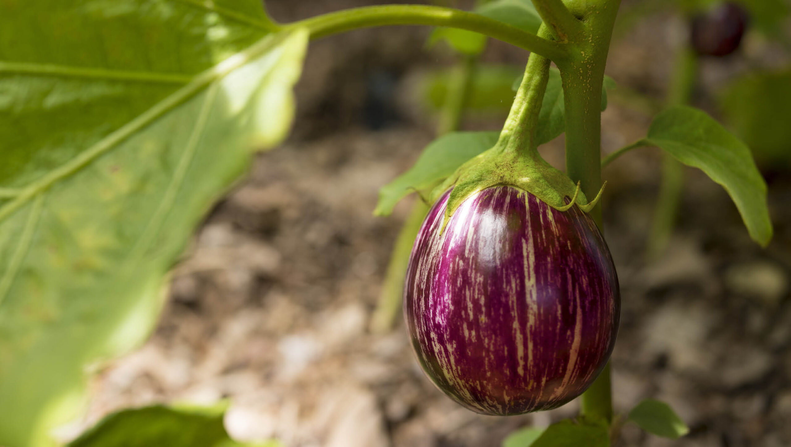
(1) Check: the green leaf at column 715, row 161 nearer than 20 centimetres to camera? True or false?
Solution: false
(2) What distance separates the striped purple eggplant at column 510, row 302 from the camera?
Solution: I'd estimate 30.0 centimetres.
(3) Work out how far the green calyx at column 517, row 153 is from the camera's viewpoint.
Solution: About 32.6 centimetres.
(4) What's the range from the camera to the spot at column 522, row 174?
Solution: It's about 31.9 centimetres away.
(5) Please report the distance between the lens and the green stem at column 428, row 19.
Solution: I'd say 31.3 centimetres.
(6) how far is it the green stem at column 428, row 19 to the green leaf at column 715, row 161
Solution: Best guess: 12.9 centimetres.
